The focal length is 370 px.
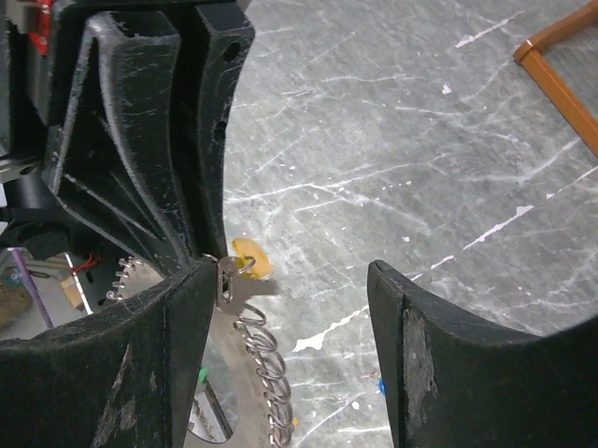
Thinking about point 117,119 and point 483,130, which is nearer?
point 117,119

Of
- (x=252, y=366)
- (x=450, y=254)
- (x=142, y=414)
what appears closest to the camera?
(x=142, y=414)

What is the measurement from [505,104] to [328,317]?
0.348 metres

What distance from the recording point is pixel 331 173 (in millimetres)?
460

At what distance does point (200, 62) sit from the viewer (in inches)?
4.75

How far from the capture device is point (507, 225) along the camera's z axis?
430mm

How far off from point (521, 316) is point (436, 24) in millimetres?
388

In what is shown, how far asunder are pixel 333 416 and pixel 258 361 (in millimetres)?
290

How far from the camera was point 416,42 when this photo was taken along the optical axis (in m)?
0.489

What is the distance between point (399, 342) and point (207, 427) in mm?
390

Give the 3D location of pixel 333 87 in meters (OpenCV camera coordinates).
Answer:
(0.036, -0.178, 0.485)

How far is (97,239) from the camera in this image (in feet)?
1.421

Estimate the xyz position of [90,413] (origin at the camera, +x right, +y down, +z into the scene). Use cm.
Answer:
(-3.8, 3.4, 6.3)

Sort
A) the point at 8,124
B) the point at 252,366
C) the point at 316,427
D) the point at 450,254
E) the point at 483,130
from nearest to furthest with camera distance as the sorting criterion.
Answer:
1. the point at 8,124
2. the point at 252,366
3. the point at 316,427
4. the point at 450,254
5. the point at 483,130

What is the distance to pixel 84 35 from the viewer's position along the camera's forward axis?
9.4 cm

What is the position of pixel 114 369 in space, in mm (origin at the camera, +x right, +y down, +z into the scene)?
(-38, 29, 71)

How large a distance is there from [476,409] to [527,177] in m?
0.455

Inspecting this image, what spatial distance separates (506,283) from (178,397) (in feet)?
1.342

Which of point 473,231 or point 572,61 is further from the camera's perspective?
point 572,61

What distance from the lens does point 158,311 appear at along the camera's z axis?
3.74 inches

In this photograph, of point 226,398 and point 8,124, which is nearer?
point 8,124

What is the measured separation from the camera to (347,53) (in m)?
0.494

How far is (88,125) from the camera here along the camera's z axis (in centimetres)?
12.3
